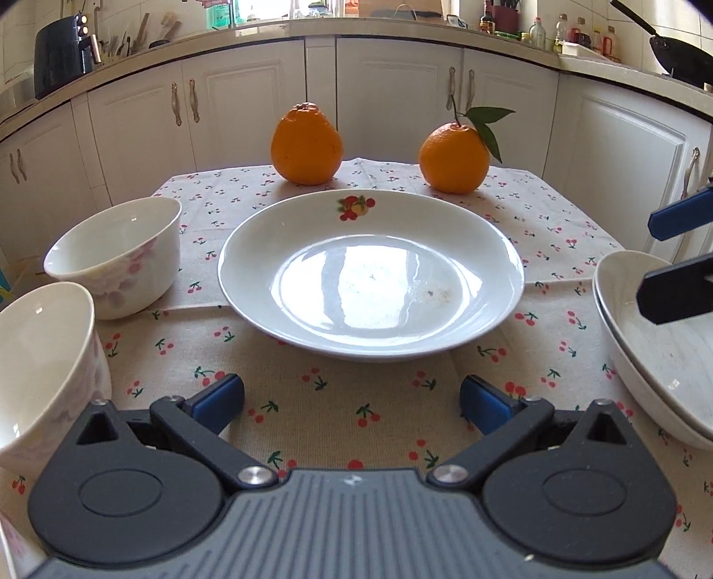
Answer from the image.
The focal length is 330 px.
<question>How far does the camera sit from the spot at [466, 293]? (in centimeters) Return JSON.</question>
<answer>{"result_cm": 20.1}</answer>
<question>Which one is farther, camera-wise: the spot at [281, 33] or the spot at [137, 193]? Return JSON.</question>
<answer>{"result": "spot at [137, 193]"}</answer>
<question>Say how far the spot at [158, 57] is from the spot at [99, 165]. (in centimeters) Return JSON.</question>
<answer>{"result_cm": 44.1}</answer>
